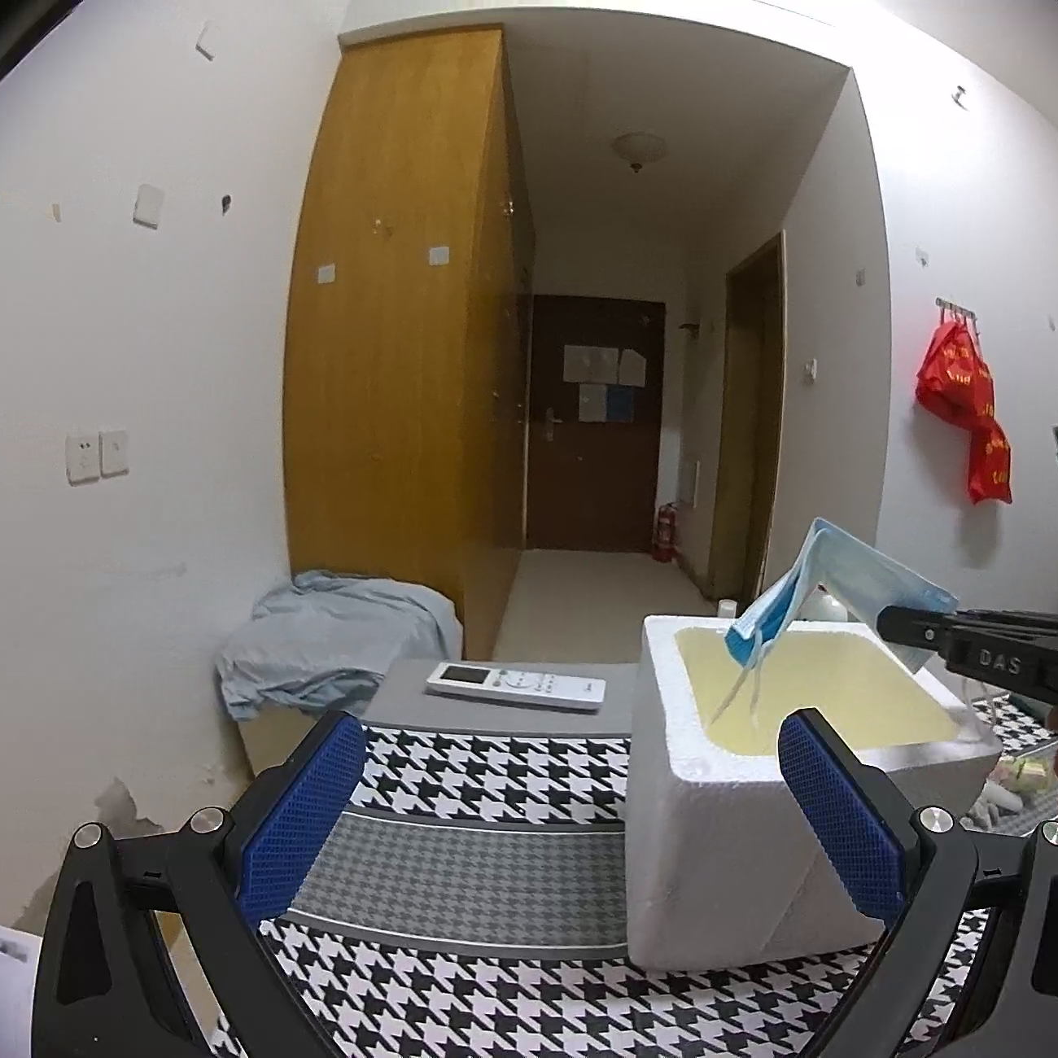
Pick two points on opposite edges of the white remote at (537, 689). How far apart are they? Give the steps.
Physical size ≈ 19.5 cm
Edges: (428, 676), (604, 697)
Apparent size = √((604 - 428)² + (697 - 676)²) = 177 px
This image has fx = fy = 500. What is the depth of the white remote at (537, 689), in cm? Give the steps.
Depth = focal length × physical size / apparent size = 500 × 19.5 / 177 = 55.1 cm
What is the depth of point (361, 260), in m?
1.198
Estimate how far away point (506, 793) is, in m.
0.381
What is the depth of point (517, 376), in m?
2.862
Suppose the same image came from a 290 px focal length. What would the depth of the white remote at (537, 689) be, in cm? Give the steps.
Depth = focal length × physical size / apparent size = 290 × 19.5 / 177 = 31.9 cm
